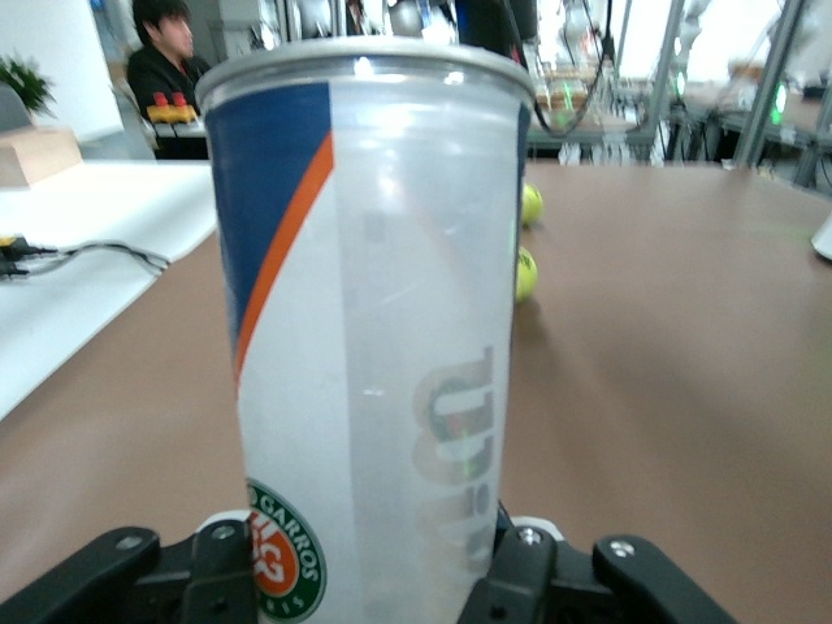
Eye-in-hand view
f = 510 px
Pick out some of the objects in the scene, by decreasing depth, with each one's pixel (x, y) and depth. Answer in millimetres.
cardboard box: [29, 156], 1134 mm
black cable: [154, 263], 728 mm
yellow tennis ball: [527, 276], 617 mm

